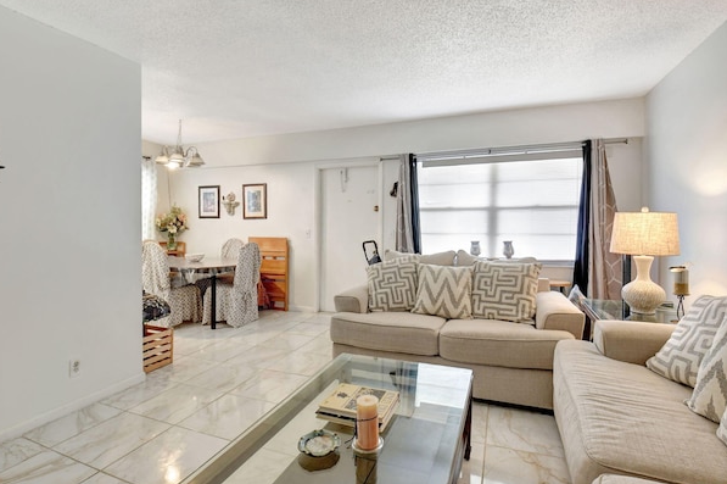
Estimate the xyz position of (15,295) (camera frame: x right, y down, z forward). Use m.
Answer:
(-1.96, 0.30, 2.08)

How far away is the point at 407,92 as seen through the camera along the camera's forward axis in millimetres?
3357

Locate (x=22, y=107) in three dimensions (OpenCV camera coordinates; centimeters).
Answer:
(-195, -77, 214)

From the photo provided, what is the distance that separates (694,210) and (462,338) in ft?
6.38

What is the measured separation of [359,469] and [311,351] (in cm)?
220

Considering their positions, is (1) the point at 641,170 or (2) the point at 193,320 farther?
(2) the point at 193,320

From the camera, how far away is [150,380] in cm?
274

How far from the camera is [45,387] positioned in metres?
2.19

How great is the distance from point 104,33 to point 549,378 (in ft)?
11.6

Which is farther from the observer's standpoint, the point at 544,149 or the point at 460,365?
the point at 544,149

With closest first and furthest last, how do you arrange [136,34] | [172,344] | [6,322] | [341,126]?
[6,322] → [136,34] → [172,344] → [341,126]

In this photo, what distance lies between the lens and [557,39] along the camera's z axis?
94.8 inches

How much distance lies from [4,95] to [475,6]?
2673 millimetres

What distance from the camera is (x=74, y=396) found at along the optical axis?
233 cm

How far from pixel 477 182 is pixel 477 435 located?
9.51 feet

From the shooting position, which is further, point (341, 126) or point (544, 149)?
point (341, 126)

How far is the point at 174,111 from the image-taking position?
399cm

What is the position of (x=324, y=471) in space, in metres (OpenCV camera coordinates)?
(-0.13, 0.77, 1.20)

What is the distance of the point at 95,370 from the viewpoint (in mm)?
2463

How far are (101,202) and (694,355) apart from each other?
3.42 metres

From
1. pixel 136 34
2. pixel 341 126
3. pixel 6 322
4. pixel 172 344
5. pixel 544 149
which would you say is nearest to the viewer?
pixel 6 322

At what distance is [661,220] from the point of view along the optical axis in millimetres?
2160

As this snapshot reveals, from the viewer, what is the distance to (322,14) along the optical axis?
2164mm
